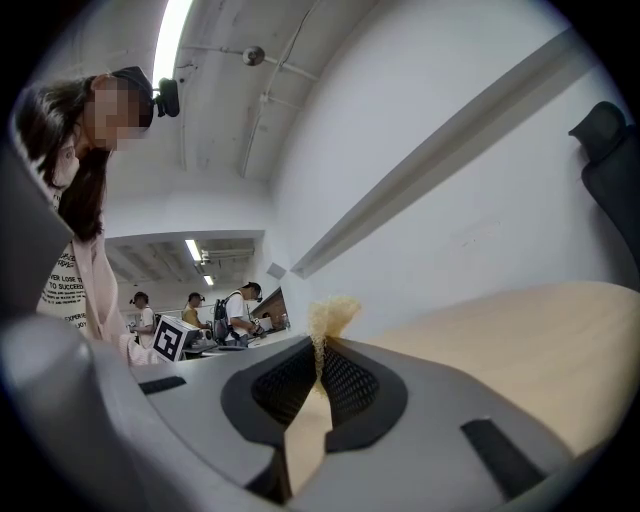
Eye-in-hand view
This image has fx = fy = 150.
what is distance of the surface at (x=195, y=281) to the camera 467.8 centimeters.
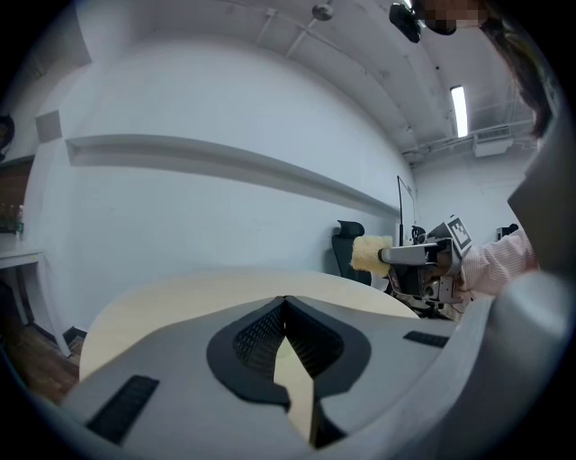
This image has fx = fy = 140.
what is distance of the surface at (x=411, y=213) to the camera 150.0 centimeters.
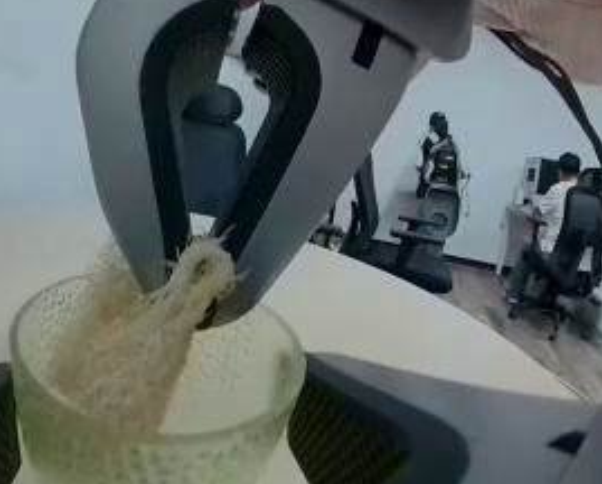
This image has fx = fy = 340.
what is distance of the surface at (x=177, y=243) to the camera 10.2 centimeters.
